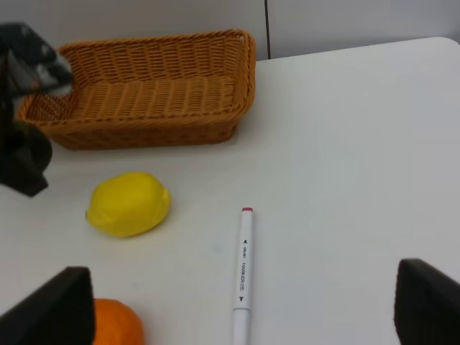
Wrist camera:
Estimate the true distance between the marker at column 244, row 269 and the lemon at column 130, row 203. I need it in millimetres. 131
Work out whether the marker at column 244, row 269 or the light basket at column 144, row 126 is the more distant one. light basket
